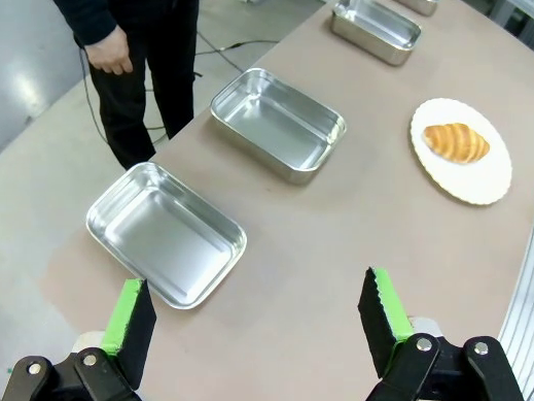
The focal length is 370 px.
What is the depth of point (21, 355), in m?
1.192
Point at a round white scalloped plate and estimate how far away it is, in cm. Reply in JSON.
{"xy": [478, 184], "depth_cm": 54.4}
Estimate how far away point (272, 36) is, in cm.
197.9
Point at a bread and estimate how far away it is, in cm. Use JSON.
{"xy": [456, 142], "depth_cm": 55.3}
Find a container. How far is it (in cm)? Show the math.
Location: (161, 230)
Endpoints: (132, 271), (197, 196)
Apparent size = √((197 - 132)² + (271 - 196)²) = 99 px
Physical size ≈ 12.9 cm
Depth = focal length × physical size / apparent size = 370 × 12.9 / 99 = 48.2 cm
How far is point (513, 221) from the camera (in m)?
0.524
